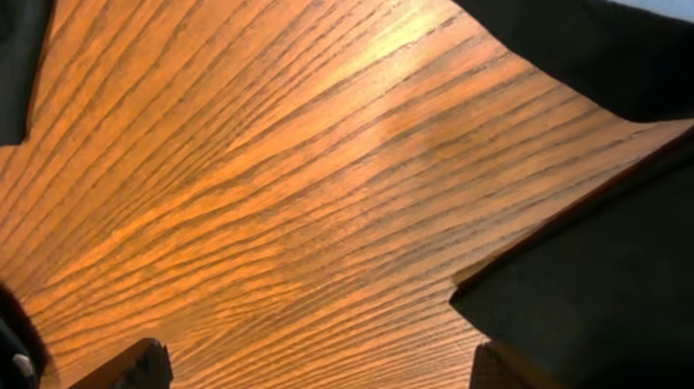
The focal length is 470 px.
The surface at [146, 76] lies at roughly 19.8 cm from the camera.
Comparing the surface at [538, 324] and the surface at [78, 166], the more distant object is the surface at [78, 166].
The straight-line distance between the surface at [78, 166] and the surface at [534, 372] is 23.3 cm.
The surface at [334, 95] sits 17.4 cm from the camera.
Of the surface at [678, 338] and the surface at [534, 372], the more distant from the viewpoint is the surface at [678, 338].
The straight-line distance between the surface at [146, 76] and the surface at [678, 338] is 22.3 cm.
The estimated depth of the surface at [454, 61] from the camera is 15.6 cm.
